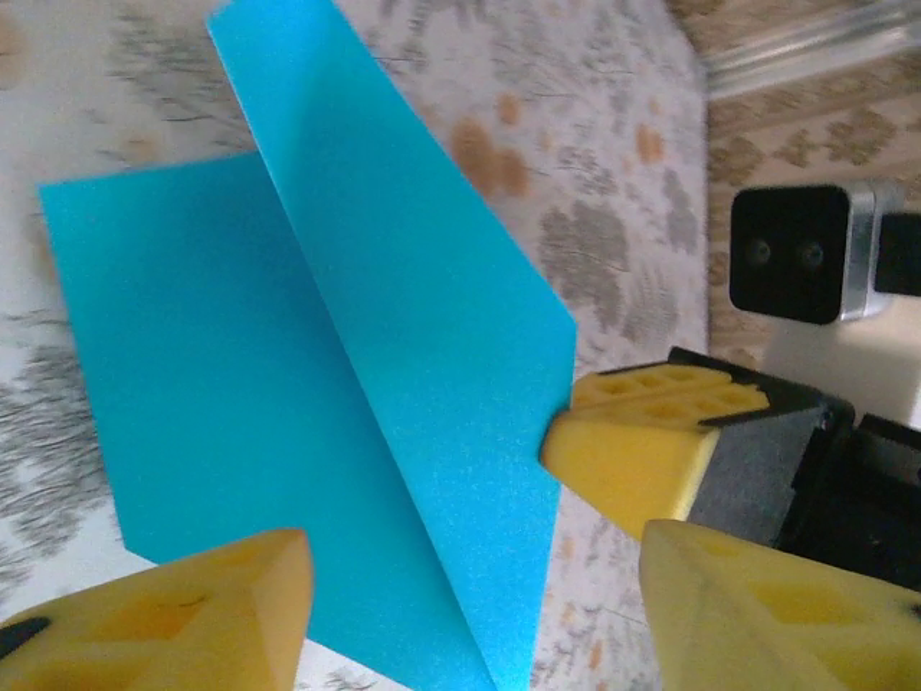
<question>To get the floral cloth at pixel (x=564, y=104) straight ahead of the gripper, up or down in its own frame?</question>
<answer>Shift up.</answer>
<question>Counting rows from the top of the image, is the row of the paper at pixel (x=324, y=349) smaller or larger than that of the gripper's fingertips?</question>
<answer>The row number is smaller for the paper at pixel (x=324, y=349).</answer>
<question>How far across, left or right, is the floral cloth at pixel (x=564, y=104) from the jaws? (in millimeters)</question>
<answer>Around 69 mm to the right.</answer>
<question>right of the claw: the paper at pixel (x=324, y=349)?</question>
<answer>no</answer>
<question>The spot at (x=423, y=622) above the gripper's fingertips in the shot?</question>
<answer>No.</answer>
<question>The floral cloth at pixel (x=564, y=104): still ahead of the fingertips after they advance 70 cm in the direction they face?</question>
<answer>no</answer>
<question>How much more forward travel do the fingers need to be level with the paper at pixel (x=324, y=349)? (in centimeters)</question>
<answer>Something like 7.0 cm.</answer>
